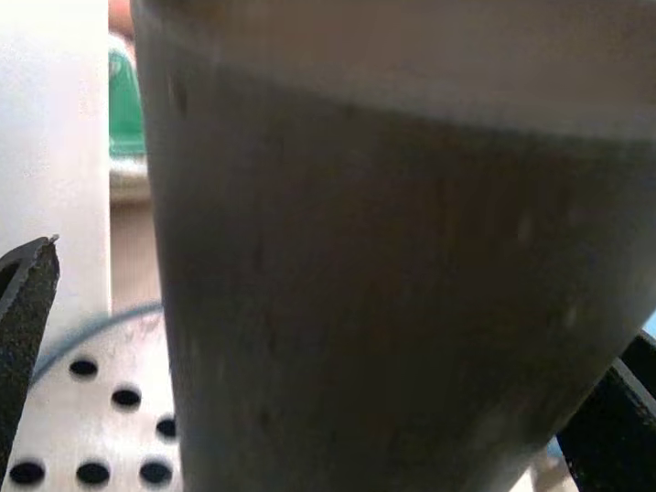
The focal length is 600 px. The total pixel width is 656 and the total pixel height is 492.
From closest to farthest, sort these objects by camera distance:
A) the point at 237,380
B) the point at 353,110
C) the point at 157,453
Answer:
the point at 353,110
the point at 237,380
the point at 157,453

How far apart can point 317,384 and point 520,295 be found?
2.6 centimetres

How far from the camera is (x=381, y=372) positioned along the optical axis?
69mm

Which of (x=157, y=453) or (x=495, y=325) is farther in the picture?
(x=157, y=453)

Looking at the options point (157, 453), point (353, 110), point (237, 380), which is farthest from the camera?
point (157, 453)

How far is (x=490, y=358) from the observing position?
6.6 cm

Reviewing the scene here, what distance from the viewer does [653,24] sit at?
100 millimetres

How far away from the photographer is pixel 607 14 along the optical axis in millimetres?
104

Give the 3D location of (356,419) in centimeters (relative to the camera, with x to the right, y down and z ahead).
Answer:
(0.3, 2.1, 7.3)

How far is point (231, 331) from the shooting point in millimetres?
75

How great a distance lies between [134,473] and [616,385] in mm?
106

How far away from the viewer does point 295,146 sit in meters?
0.05

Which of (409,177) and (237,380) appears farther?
(237,380)

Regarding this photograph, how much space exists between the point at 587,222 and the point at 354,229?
0.02m

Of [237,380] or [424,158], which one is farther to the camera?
[237,380]

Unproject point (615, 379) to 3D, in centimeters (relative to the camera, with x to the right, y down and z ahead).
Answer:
(5.3, 2.5, 12.1)

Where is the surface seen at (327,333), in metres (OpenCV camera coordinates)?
(0.000, 0.010, 0.067)

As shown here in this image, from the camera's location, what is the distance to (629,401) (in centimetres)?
11.7

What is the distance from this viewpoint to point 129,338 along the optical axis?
17.5 centimetres

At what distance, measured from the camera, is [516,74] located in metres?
0.11

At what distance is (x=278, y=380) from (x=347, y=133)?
3.5 centimetres

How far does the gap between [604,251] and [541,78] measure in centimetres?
5.9

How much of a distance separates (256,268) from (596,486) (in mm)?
97
